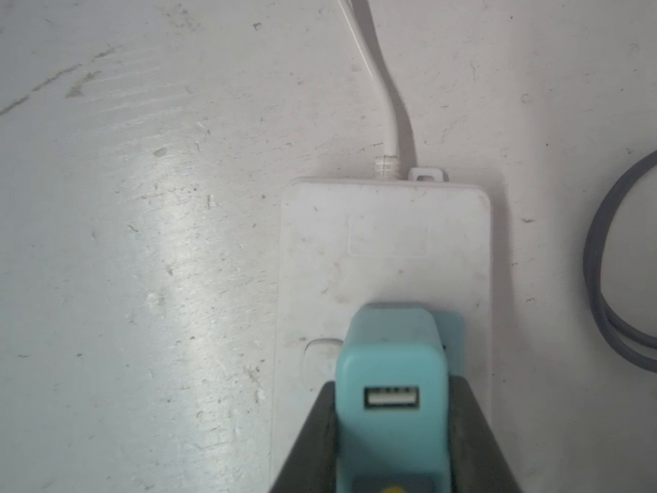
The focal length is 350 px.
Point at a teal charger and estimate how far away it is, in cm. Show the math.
Location: (400, 355)
Edges: (335, 401), (448, 406)
Apparent span = √((448 - 335)² + (406 - 401)²) = 113 px
Physical span ≈ 2.4 cm
Depth = focal length × physical span / apparent span = 350 × 2.4 / 113 = 7.4 cm
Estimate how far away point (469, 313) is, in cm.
12.8
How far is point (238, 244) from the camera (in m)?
0.150
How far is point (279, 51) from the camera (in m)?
0.157
